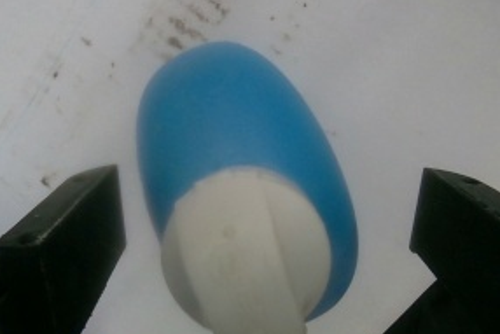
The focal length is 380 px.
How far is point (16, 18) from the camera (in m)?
0.254
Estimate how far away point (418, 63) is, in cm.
23.7
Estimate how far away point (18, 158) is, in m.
0.271
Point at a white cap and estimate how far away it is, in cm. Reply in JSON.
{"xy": [245, 228], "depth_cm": 6.4}
